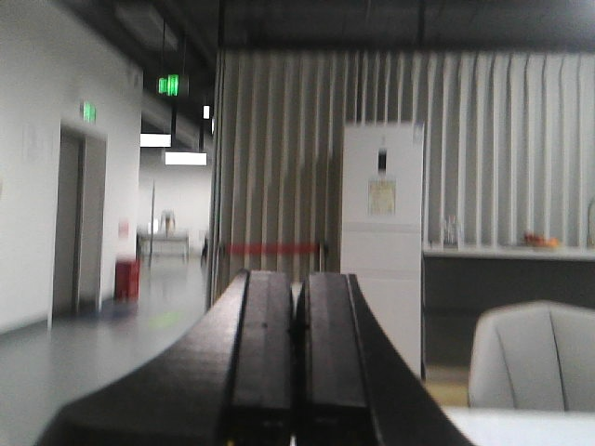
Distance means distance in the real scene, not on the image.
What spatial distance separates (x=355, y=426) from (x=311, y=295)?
35 millimetres

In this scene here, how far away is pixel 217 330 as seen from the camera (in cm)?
8.6

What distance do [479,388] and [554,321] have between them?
29.8 centimetres

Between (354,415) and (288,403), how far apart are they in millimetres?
10

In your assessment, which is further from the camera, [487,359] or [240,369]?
[487,359]

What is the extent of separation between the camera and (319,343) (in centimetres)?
8.6

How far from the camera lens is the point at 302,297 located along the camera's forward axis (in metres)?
0.105

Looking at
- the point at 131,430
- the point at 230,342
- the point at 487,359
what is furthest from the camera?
the point at 487,359

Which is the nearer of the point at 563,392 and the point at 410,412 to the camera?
the point at 410,412

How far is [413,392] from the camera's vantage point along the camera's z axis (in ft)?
0.241

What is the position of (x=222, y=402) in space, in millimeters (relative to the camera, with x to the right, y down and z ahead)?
(-11, 30, 68)

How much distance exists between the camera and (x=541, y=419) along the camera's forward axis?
89.0 cm

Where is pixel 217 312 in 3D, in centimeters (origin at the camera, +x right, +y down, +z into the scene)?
(-1.6, 2.2, 9.2)

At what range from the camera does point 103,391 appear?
6.8cm

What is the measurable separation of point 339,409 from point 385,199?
11.584 ft

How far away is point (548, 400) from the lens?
1078 millimetres

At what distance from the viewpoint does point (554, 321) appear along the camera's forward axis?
45.52 inches

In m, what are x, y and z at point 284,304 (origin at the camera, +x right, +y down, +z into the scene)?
(-0.003, 0.023, 0.101)

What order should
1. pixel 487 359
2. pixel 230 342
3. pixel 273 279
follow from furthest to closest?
pixel 487 359
pixel 273 279
pixel 230 342

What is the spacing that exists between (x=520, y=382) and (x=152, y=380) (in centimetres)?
121.5

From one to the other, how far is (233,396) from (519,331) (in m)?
1.230

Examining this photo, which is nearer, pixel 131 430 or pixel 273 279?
pixel 131 430

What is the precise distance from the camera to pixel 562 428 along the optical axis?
84.6 cm
